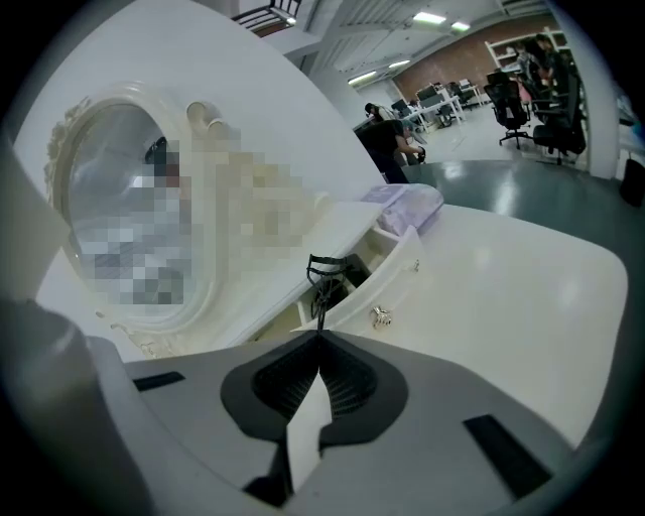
For this photo, is the small metal knob located at [381, 316] or the surface at [260, 283] closer to the camera?
Answer:
small metal knob located at [381, 316]
How much greater is the camera distance to the surface at [220, 274] than to the small open drawer located at [400, 269]? Measure in cm.
Answer:
12.3
How far away does the surface at [314, 200] sit from the point where this was shot? Measure in cm.
Answer:
27.4
